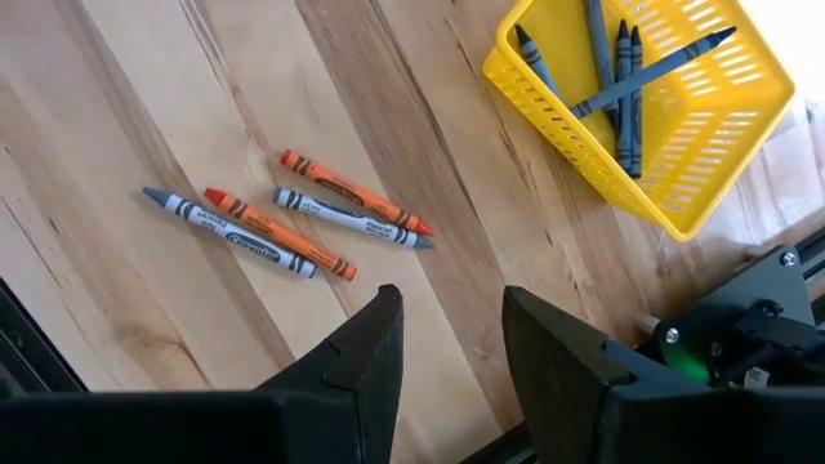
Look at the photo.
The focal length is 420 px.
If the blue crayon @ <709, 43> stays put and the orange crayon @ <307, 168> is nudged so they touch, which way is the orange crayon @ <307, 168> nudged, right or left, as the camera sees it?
right
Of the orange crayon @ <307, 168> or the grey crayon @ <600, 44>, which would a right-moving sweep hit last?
the grey crayon
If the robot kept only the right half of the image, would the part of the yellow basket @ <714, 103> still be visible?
yes
